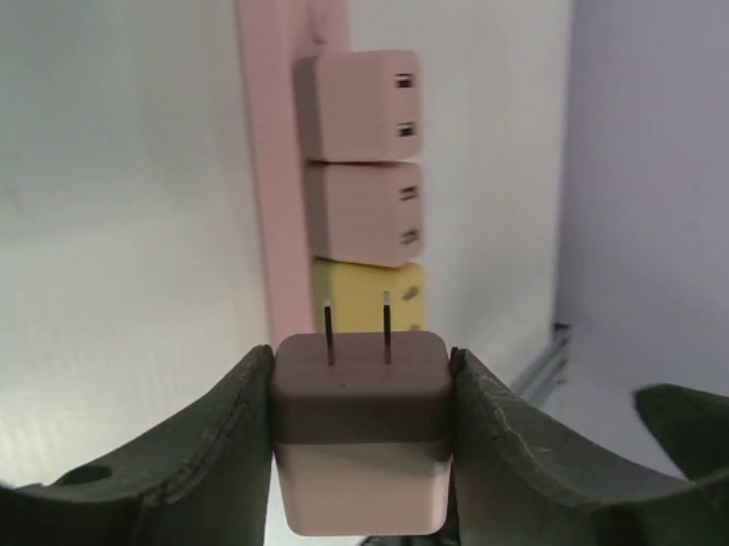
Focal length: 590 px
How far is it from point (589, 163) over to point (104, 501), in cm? Approx. 70.2 centimeters.
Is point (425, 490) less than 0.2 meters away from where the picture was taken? Yes.
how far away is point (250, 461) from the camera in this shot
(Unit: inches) Approx. 4.1 inches.
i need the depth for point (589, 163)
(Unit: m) Approx. 0.677 meters.
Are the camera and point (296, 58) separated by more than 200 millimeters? Yes.
